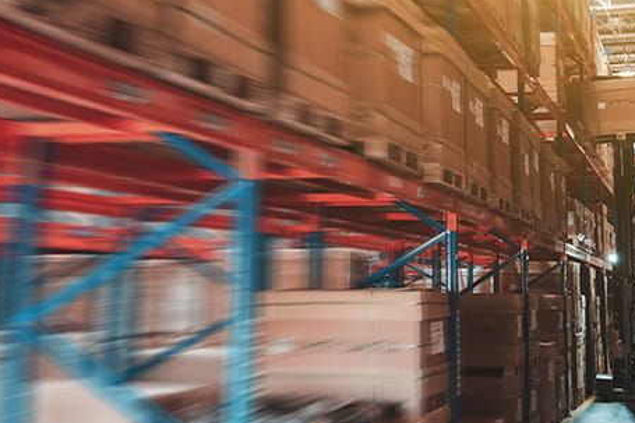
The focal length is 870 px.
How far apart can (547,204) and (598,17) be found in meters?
11.9

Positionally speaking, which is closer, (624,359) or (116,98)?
(116,98)

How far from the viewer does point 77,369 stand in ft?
10.6

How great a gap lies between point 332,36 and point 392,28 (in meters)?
0.70

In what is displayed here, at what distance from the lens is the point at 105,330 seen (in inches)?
234

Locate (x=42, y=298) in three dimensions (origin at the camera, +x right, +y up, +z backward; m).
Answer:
(-1.59, -0.49, -5.32)

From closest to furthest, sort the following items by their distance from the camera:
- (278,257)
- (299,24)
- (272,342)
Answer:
(299,24) < (272,342) < (278,257)

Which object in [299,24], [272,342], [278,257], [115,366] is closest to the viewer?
[299,24]

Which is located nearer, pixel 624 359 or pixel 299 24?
pixel 299 24

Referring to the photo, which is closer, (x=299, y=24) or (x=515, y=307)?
(x=299, y=24)

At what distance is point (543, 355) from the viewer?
8909mm

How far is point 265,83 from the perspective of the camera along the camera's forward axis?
3.17 m

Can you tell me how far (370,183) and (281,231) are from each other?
10.3 ft

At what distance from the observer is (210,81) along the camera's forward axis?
2.82m

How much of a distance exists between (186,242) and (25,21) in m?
4.22

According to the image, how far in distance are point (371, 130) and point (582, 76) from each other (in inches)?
308

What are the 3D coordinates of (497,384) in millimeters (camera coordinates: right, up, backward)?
(1602, -1517, -7734)

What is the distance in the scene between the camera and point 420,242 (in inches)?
396

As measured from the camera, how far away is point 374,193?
189 inches

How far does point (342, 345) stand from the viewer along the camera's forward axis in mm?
5277

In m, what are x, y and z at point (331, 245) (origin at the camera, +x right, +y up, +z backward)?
(0.17, -0.35, -9.51)

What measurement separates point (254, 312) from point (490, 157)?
357 centimetres

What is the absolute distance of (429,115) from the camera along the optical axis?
16.2ft
